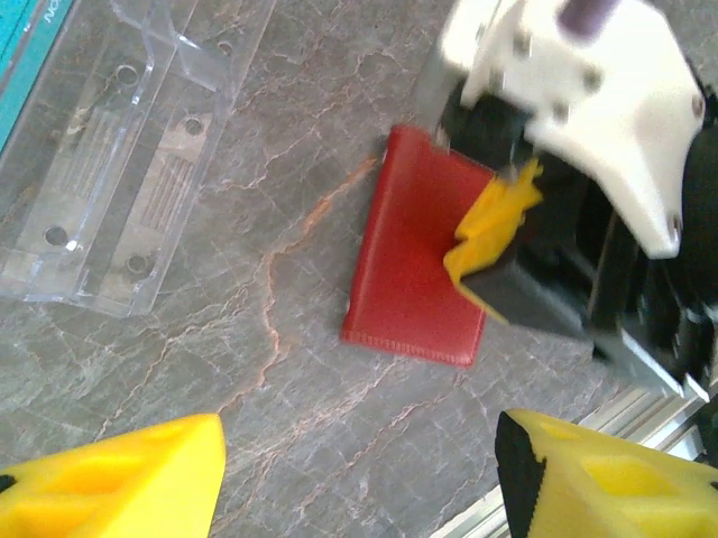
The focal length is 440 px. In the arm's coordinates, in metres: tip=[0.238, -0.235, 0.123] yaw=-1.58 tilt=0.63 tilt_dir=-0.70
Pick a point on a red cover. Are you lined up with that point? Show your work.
Red cover: at (407, 311)
Going straight down, the gripper lands at: (255, 354)
Error right in the picture ≈ 0.069 m
Error up in the picture ≈ 0.017 m
Picture right, in the arm's axes = (cos(yaw), sin(yaw)) = (cos(-1.58), sin(-1.58)) = (-0.009, -1.000)
Picture up, in the arm's axes = (-sin(yaw), cos(yaw)) = (1.000, -0.009)
Move = error right * picture right + error up * picture up = 0.069 * (-0.009, -1.000) + 0.017 * (1.000, -0.009) = (0.016, -0.069) m
Target = tip + move = (0.238, -0.235) + (0.016, -0.069) = (0.254, -0.304) m
Distance to move = sqrt(0.016^2 + (-0.069)^2) = 0.071 m
Lined up (within 0.02 m)? 0.071 >= 0.02, so no
